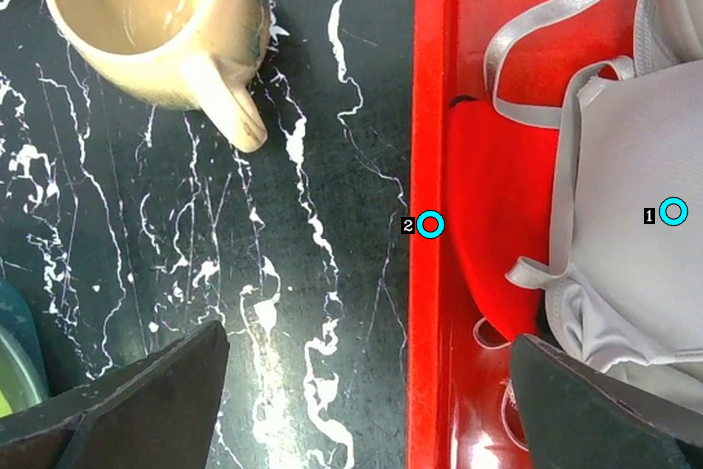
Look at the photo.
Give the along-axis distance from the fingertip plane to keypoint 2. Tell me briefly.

Along the tool axis, keypoint 2 sits beyond the tool tip by 8.6 centimetres.

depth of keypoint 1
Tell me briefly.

Keypoint 1 appears at a camera distance of 21.3 centimetres.

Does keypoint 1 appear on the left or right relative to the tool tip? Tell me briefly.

In the photo, keypoint 1 is found to the right of the gripper.

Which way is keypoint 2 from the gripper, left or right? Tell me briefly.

Relative to my fingers, keypoint 2 is on my right.

